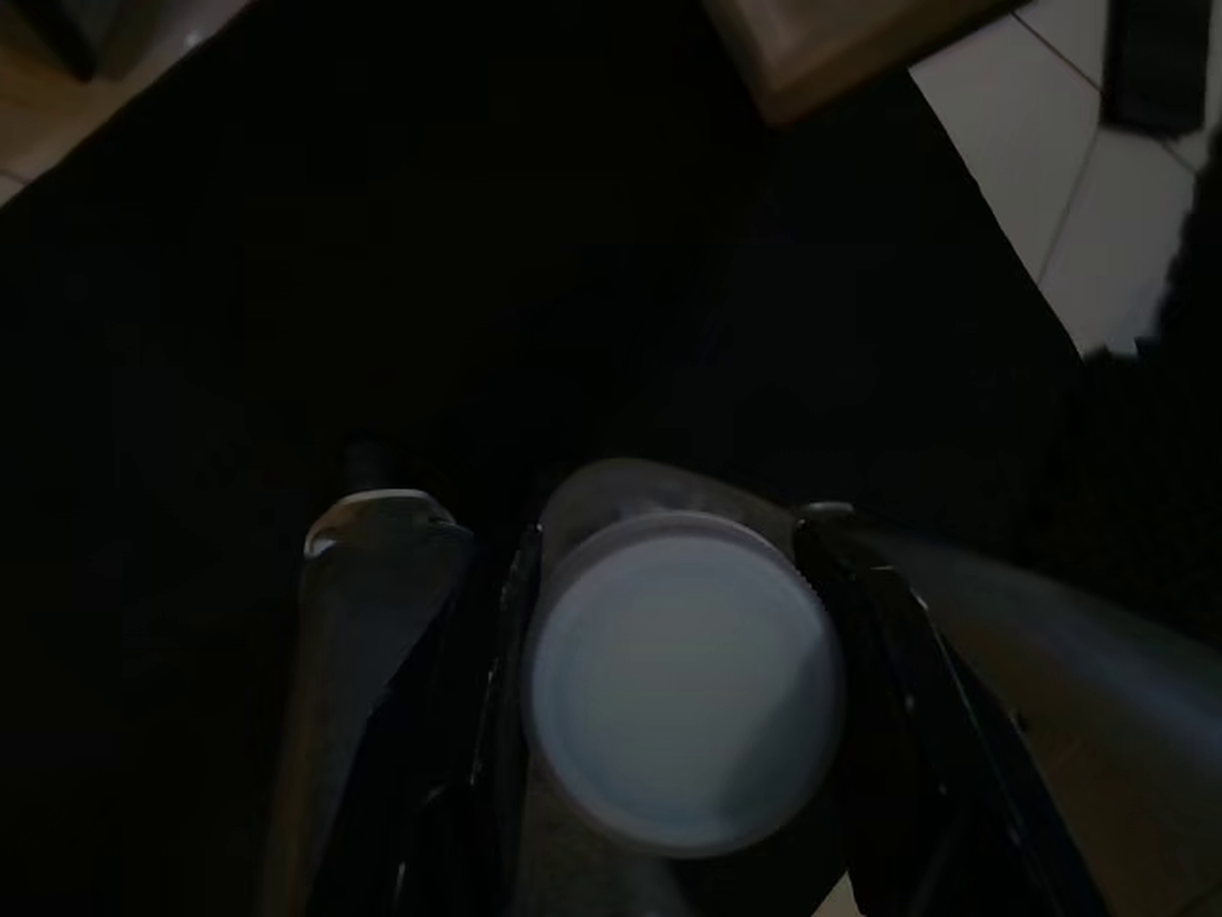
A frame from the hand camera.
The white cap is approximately 3.4 cm in width.
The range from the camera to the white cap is 8.2 cm.
